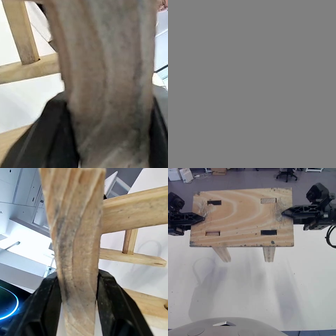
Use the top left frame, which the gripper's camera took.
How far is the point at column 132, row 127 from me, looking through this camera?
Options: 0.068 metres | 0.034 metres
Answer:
0.068 metres
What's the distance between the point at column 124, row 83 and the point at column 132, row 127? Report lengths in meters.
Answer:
0.017 metres
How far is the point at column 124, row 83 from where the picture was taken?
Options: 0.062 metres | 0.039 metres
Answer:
0.062 metres
